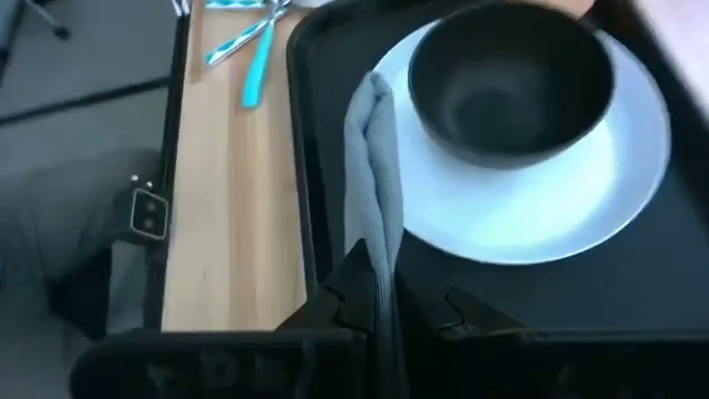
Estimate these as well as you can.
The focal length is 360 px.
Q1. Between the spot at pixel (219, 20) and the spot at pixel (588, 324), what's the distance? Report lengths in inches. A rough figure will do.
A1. 21

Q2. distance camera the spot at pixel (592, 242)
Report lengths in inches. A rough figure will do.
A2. 11

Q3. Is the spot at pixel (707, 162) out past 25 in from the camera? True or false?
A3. False.

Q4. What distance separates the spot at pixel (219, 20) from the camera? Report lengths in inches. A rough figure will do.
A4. 19

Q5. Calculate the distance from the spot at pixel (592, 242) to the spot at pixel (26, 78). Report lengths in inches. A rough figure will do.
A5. 99

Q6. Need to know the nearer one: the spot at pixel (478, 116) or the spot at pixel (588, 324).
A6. spot at pixel (588, 324)

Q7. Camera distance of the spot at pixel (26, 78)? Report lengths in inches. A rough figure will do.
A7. 73

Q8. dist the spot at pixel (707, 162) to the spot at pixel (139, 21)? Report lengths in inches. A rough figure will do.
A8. 88

